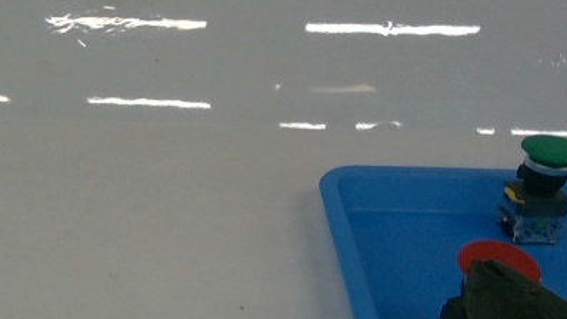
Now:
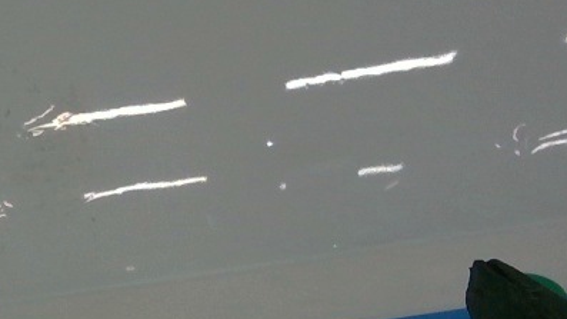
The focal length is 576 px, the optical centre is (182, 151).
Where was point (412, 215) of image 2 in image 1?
[442, 107]
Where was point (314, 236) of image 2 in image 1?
[353, 110]
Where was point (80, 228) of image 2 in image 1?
[145, 67]
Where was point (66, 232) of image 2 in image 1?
[131, 68]
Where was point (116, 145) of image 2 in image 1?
out of view
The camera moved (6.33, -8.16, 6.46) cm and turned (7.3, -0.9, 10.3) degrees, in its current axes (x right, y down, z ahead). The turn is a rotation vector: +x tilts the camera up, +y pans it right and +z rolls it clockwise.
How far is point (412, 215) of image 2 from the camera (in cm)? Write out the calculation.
Same point in image 1: (442, 107)
Lens distortion: small
Corrected for the turn = (442, 107) rotated by (-7.3, 0.9, -10.3) degrees = (446, 133)
Shift in y = 133 − 215 = -82 px
Pixels from centre = 133 − 151 = -18 px
Depth = (focal length × move down − pixels from centre × move ahead) / shift = (576 × (-8.16) − (-18) × 6.46) / (-82) = (-4700.16 − (-116.28)) / (-82) = -4583.88 / (-82) = 55.9 cm
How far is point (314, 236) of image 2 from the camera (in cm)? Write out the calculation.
Same point in image 1: (353, 110)
Lens distortion: small
Corrected for the turn = (353, 110) rotated by (-7.3, 0.9, -10.3) degrees = (359, 152)
Shift in y = 152 − 236 = -84 px
Pixels from centre = 152 − 151 = 1 px
Depth = (focal length × move down − pixels from centre × move ahead) / shift = (576 × (-8.16) − 1 × 6.46) / (-84) = (-4700.16 − 6.46) / (-84) = -4706.62 / (-84) = 56.0 cm
